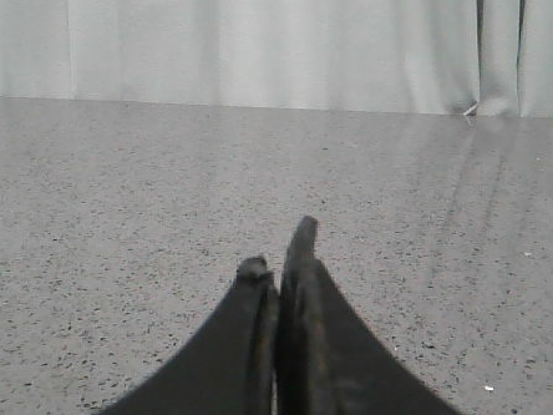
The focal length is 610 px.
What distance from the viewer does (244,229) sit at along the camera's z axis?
0.423 meters

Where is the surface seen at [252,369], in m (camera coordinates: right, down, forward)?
(-0.003, 0.020, 0.079)

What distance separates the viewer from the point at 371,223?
1.458ft

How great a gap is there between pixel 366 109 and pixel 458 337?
1.723 ft

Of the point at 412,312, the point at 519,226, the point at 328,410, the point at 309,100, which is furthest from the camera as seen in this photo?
the point at 309,100

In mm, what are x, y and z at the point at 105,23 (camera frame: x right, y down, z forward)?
(-209, -224, 737)

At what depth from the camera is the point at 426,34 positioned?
0.767 metres

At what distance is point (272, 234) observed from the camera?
419 mm

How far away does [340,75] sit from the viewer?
2.556 ft

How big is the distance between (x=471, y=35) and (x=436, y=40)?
0.141 ft

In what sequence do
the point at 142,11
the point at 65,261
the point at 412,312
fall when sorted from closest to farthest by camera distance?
the point at 412,312 < the point at 65,261 < the point at 142,11

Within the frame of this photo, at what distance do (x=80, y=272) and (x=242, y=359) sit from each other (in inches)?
11.92

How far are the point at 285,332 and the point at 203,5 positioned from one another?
2.283ft

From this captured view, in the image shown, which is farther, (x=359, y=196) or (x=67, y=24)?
(x=67, y=24)

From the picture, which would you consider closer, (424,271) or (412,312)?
(412,312)

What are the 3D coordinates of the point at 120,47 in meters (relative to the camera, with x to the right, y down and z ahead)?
(-0.193, -0.197, 0.749)

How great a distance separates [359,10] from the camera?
74.5 cm

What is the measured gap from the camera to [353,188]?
0.511m

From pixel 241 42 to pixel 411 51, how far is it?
22.0cm

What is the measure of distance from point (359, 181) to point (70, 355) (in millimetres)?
307

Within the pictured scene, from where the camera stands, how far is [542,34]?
2.519 ft

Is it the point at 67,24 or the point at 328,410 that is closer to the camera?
the point at 328,410

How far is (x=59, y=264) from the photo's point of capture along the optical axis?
366 mm
